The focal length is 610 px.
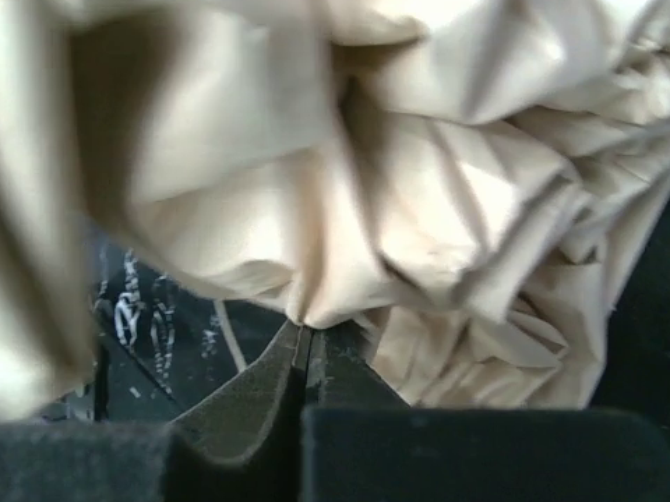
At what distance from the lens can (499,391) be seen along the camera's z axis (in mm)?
161

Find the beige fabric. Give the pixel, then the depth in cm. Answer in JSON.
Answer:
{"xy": [380, 120], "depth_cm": 10.9}

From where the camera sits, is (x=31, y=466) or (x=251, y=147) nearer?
(x=31, y=466)

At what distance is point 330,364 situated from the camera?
102 mm

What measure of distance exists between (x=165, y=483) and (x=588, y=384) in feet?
0.46

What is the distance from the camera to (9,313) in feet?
0.32

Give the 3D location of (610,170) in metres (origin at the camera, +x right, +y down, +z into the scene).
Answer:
(0.056, -0.016, 0.122)

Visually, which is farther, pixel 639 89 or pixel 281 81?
pixel 639 89

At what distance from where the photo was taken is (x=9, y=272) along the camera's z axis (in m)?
0.10

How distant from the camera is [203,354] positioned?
30.8 cm

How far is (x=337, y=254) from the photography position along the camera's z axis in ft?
0.35

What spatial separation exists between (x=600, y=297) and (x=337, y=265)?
0.227ft

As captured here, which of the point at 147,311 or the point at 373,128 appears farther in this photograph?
the point at 147,311

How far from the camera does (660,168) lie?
0.12m

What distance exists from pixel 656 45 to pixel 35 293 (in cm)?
11.6

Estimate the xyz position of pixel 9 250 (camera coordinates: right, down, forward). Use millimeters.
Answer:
(-51, 0, 96)

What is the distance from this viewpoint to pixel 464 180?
0.344ft

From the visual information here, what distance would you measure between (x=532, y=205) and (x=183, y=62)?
0.06 meters
